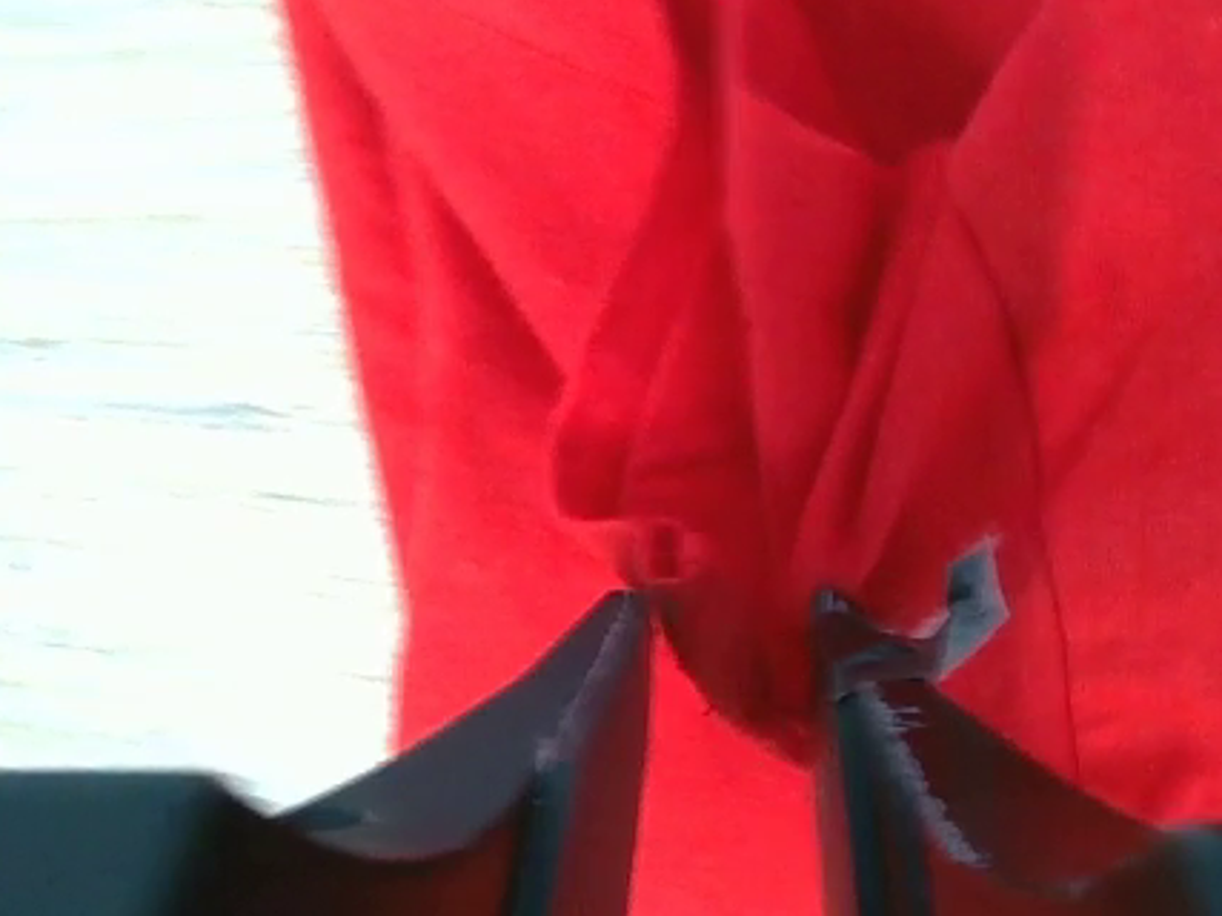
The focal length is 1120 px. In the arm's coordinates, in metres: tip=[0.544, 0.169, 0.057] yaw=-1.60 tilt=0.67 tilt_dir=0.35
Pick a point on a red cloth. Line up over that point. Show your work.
Red cloth: at (851, 187)
Where the gripper would land: (743, 598)
Gap right in the picture ~ 0.011 m
Gap up in the picture ~ 0.055 m
Picture right, in the arm's axes = (cos(yaw), sin(yaw)) = (cos(-1.60), sin(-1.60)) = (-0.029, -1.000)
Picture up, in the arm's axes = (-sin(yaw), cos(yaw)) = (1.000, -0.029)
Move = gap right * picture right + gap up * picture up = 0.011 * (-0.029, -1.000) + 0.055 * (1.000, -0.029) = (0.055, -0.013) m
New position = tip + move = (0.544, 0.169) + (0.055, -0.013) = (0.599, 0.156) m
Length of the move = sqrt(0.055**2 + (-0.013)**2) = 0.057 m
Lined up before moving (within 0.02 m)? 0.057 >= 0.02, so no
